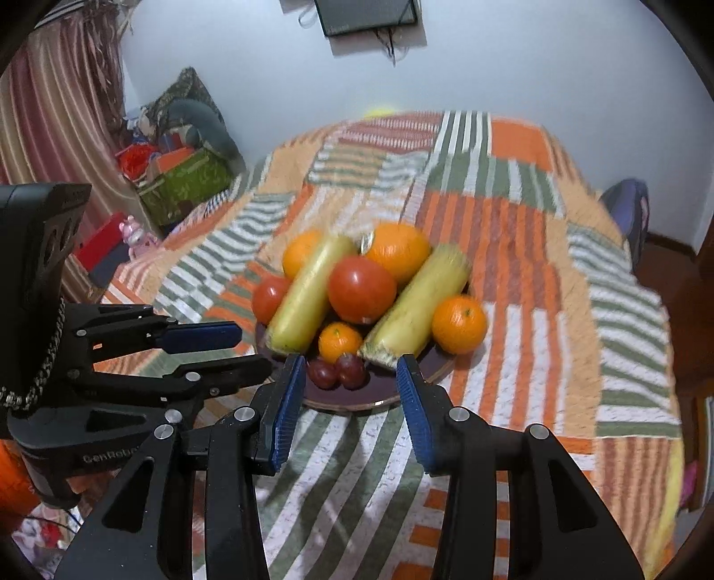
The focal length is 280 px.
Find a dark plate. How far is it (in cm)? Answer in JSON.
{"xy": [435, 363], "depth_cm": 17.4}
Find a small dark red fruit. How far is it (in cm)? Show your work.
Position in the image: (350, 367)
Endpoints: (338, 375), (364, 367)
Size in pixels = √((364 − 338)² + (375 − 367)²) = 27 px
Actual size ≈ 1.9 cm
Distance = focal length × actual size ÷ size in pixels = 280 × 1.9 ÷ 27 = 19.7 cm
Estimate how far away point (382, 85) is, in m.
0.939
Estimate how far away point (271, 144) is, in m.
1.316
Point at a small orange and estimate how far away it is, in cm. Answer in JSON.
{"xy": [459, 323], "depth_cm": 15.7}
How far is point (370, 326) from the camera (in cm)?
20.8
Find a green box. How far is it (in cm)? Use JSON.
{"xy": [201, 176], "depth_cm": 128.5}
